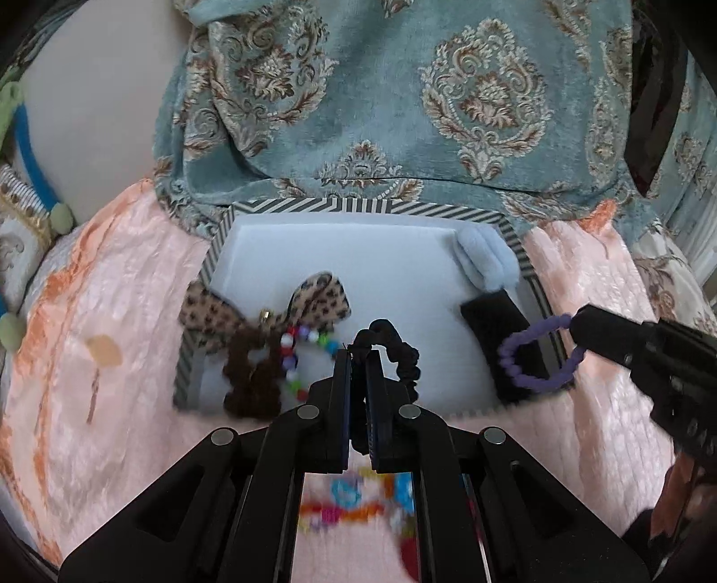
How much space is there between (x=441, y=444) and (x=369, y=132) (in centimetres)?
35.3

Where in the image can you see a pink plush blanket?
[112, 359]

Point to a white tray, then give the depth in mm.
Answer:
(359, 256), 289 mm

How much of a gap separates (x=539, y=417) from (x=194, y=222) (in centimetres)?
43.5

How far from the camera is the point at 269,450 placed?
61mm

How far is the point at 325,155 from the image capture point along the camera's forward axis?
1.081 feet

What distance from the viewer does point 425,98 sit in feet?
0.936

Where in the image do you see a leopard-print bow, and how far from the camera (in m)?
(317, 302), 0.222 m

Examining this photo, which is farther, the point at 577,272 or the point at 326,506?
the point at 577,272

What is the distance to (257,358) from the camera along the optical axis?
0.199 metres

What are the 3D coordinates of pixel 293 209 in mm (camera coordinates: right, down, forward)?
(-69, -95, 296)

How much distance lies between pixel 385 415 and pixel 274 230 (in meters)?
0.272

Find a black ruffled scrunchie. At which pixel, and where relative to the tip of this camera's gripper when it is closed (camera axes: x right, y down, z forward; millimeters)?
[399, 354], offset (22, -5, 1)

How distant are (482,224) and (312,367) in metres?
0.266

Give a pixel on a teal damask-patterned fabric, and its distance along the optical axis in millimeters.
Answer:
[403, 90], 280 millimeters

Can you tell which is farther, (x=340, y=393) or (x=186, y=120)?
(x=186, y=120)

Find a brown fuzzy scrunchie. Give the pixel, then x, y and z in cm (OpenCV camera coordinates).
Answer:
[251, 377], at (-7.7, 6.2, 19.0)

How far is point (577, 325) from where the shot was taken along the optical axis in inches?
4.23

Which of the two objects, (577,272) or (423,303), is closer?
(423,303)

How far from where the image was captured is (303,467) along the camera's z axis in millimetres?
65

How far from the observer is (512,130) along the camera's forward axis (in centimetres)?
30.6

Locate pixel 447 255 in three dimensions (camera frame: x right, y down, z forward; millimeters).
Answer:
(105, -43, 299)

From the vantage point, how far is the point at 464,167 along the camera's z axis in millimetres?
335
